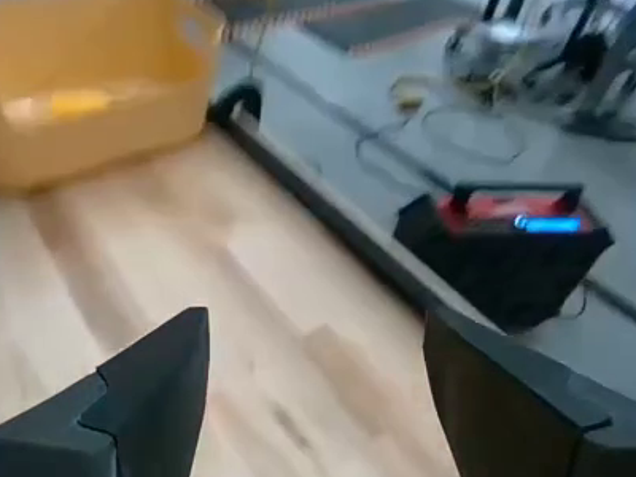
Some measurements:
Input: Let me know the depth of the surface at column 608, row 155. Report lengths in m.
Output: 2.595 m
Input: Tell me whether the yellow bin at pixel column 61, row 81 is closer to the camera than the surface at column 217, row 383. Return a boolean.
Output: False
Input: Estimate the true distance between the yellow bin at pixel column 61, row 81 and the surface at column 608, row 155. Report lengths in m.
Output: 2.633 m
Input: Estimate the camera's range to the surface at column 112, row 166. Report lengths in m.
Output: 0.511 m
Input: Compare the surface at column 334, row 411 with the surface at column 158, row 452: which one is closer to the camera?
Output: The surface at column 158, row 452
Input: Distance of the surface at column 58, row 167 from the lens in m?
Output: 0.465 m
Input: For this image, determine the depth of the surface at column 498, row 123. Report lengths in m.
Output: 2.653 m
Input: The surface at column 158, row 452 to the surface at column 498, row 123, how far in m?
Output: 2.802 m
